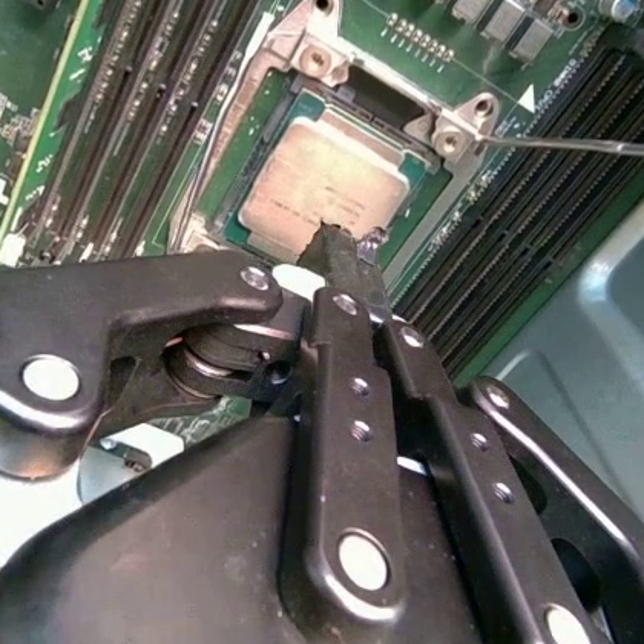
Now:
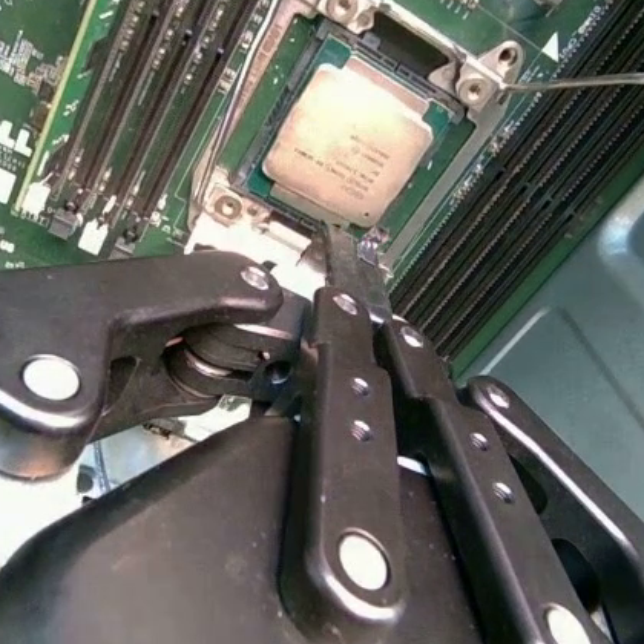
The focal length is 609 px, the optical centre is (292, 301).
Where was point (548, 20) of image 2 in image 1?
[523, 73]
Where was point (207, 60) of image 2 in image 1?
[182, 113]
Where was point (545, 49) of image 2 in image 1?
[521, 101]
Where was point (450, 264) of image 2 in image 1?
[429, 308]
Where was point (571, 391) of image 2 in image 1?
hidden
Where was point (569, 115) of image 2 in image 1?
[547, 164]
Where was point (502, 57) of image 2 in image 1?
[478, 108]
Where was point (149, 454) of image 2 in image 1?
hidden
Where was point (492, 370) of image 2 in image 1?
hidden
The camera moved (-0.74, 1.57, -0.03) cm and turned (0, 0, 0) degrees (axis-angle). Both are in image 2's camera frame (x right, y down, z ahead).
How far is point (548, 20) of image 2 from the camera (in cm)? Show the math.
Same point in image 1: (523, 73)
Lens distortion: small
With the camera's turn undone = (523, 73) rotated by (0, 0, 0) degrees = (523, 73)
Shift in y = 73 - 20 = 53 px
Pixels from centre = 73 - 301 = -228 px
Depth = (focal length * move down - pixels from centre * move ahead) / shift = (609 * 1.57 - (-228) * (-0.03)) / 53 = (956.13 - 6.84) / 53 = 949.29 / 53 = 17.9 cm
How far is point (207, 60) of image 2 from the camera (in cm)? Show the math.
Same point in image 1: (182, 113)
Lens distortion: small
With the camera's turn undone = (182, 113) rotated by (0, 0, 0) degrees = (182, 113)
Shift in y = 113 - 60 = 53 px
Pixels from centre = 113 - 301 = -188 px
Depth = (focal length * move down - pixels from centre * move ahead) / shift = (609 * 1.57 - (-188) * (-0.03)) / 53 = (956.13 - 5.64) / 53 = 950.49 / 53 = 17.9 cm
